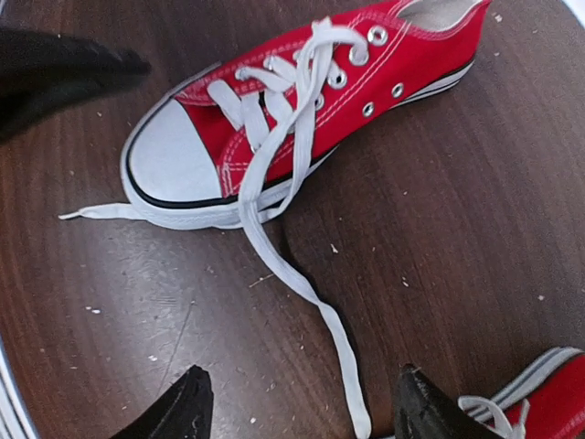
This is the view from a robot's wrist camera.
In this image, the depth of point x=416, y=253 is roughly 6.9 inches.
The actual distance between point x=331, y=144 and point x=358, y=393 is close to 5.6 inches.
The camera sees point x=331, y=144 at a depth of 6.0 inches.
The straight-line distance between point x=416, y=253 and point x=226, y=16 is 8.8 inches.
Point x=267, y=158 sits 5.3 inches from the camera.
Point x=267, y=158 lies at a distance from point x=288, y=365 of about 4.6 inches.
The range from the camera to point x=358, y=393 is 6.4 inches.
